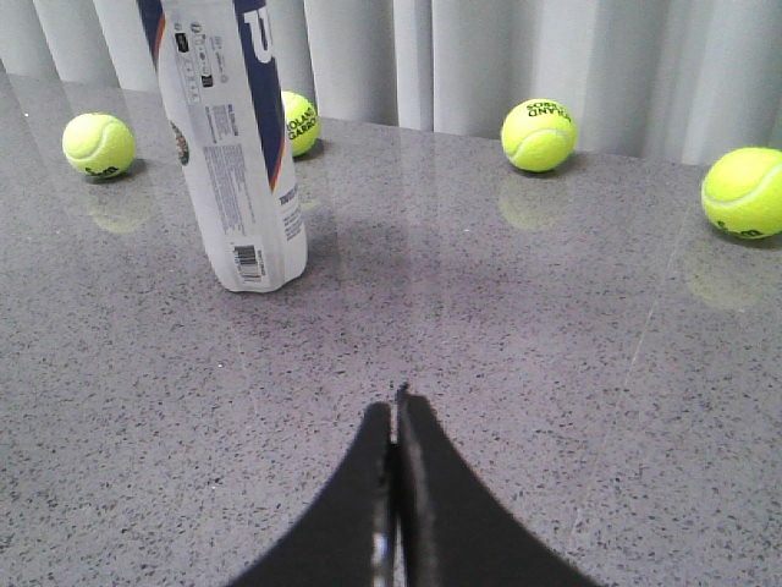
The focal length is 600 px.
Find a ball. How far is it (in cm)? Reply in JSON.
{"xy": [539, 133], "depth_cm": 55.2}
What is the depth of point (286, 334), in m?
0.40
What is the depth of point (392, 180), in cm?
59.5
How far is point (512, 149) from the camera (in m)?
0.57
